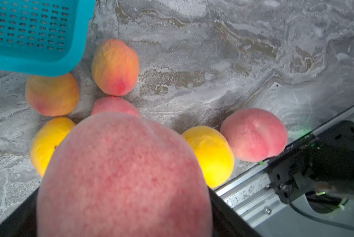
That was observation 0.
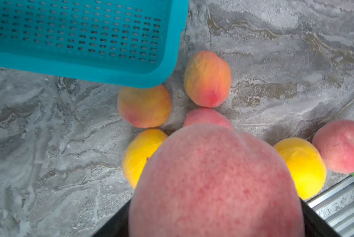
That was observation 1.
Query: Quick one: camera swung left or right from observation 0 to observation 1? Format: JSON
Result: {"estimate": "left"}
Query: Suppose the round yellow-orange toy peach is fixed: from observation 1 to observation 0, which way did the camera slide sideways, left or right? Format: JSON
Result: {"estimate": "right"}
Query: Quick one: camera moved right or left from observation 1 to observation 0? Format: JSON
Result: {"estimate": "right"}
